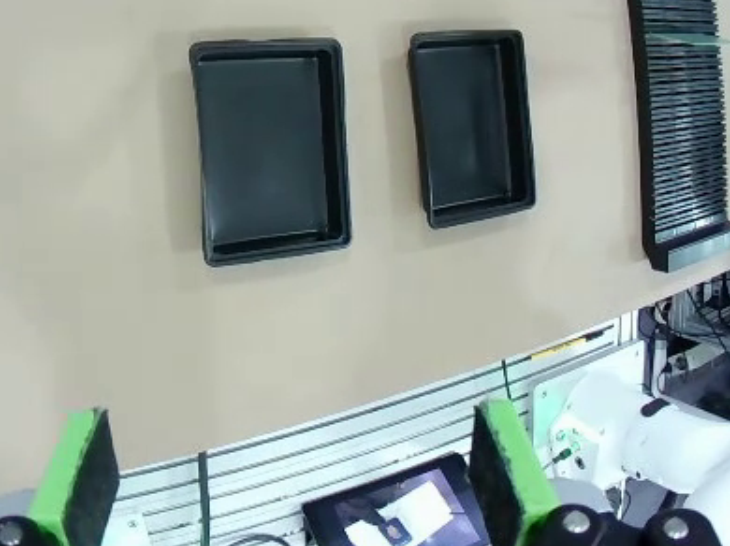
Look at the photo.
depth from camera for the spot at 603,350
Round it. approximately 1.05 meters
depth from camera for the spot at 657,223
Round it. approximately 0.82 meters
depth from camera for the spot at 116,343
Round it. approximately 0.57 meters
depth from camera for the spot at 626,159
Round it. approximately 0.81 meters
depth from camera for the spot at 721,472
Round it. approximately 0.75 meters
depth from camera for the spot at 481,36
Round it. approximately 0.64 meters
